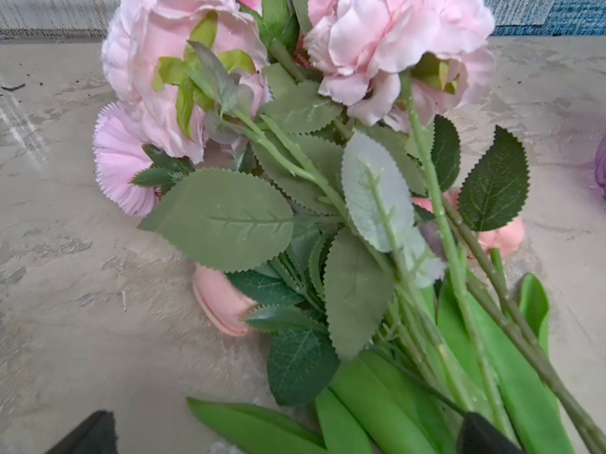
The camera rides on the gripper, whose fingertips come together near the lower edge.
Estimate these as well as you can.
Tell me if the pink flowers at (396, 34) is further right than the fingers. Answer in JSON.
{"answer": true}
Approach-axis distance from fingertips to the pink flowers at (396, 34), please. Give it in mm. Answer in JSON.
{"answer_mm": 87}
